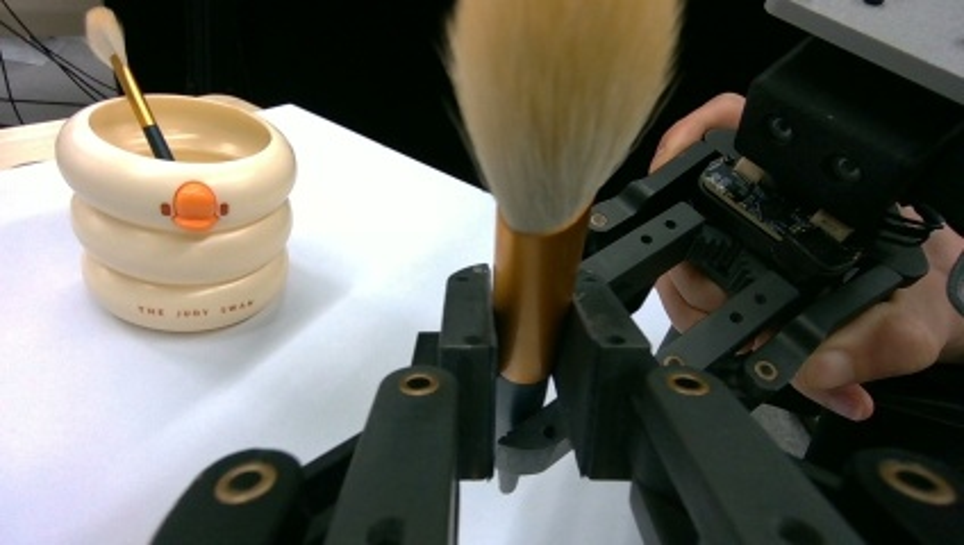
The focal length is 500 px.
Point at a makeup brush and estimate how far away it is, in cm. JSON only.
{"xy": [537, 282], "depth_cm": 7.9}
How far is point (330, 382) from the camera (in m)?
0.27
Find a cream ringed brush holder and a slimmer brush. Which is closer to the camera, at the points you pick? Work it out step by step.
Cream ringed brush holder: at (178, 214), depth ≈ 21.2 cm
Slimmer brush: at (135, 96), depth ≈ 24.4 cm
Comparison: 21.2 < 24.4
Closer: cream ringed brush holder
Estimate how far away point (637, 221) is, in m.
0.15
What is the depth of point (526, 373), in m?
0.09
